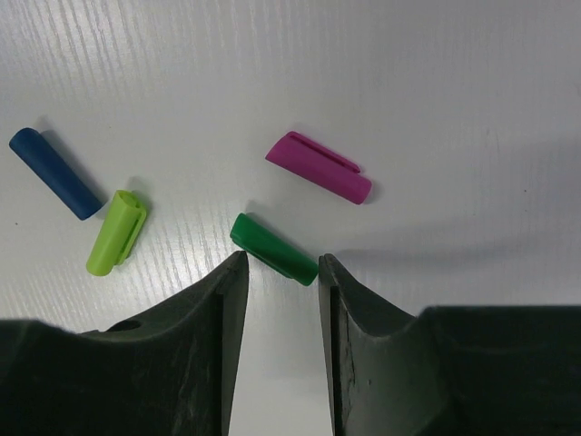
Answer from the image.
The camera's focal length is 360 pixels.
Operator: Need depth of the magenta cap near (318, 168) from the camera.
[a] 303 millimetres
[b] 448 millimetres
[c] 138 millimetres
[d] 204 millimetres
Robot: c
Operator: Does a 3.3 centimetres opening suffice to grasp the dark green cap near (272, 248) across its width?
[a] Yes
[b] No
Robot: a
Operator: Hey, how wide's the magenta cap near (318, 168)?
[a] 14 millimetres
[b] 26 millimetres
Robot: a
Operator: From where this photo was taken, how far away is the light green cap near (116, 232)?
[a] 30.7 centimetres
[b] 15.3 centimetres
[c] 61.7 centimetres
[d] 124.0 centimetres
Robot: b
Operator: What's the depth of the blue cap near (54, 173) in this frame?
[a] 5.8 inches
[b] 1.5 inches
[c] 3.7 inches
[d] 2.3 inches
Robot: a
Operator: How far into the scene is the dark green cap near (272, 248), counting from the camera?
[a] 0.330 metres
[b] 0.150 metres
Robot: b
